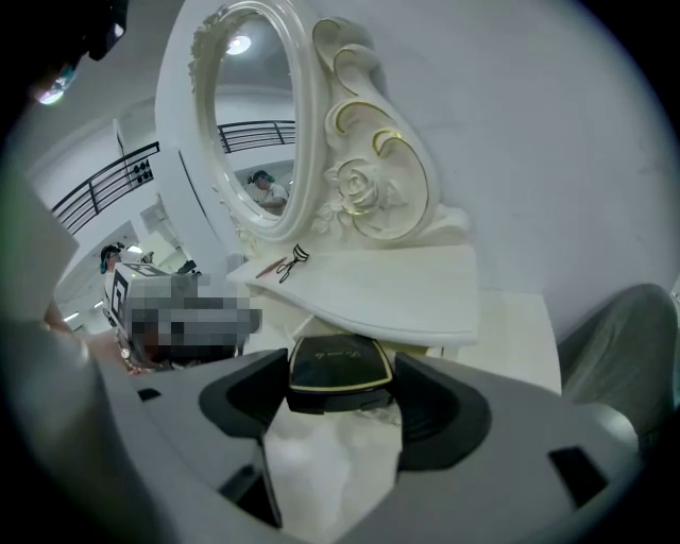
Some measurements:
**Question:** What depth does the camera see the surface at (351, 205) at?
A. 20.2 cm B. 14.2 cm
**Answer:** A

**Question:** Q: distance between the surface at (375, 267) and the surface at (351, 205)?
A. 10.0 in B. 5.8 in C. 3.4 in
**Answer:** C

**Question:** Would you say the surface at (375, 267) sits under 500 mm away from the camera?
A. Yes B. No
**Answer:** A

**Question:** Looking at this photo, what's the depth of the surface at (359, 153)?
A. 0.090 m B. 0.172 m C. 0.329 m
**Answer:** B

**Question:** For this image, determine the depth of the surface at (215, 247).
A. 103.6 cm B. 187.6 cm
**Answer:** A

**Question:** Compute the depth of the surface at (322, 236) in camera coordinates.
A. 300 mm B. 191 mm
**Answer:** A

